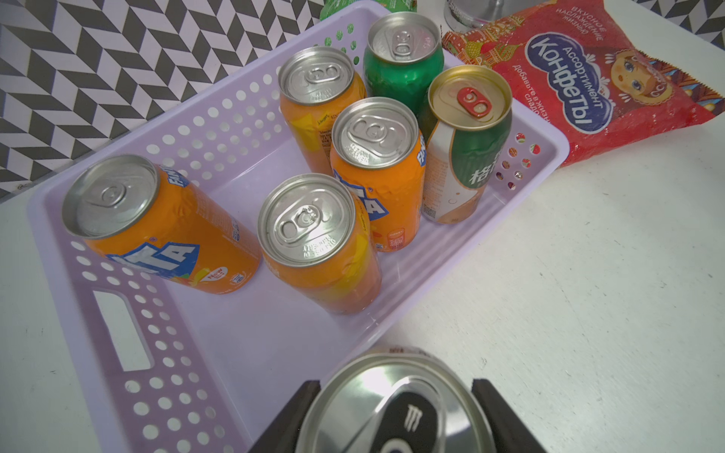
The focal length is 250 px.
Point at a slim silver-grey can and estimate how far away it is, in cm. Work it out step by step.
Position in the image: (392, 415)
Endpoints: (315, 399), (475, 399)
Span in pixels = 475 - 315 = 160 px
Actual span ≈ 4.6 cm
Depth = focal length * actual span / span in pixels = 250 * 4.6 / 160 = 7.2 cm
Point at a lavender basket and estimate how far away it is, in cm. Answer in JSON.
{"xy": [157, 353], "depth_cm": 18.4}
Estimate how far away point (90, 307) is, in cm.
16.7
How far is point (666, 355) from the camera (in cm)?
21.4
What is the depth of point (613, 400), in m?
0.204
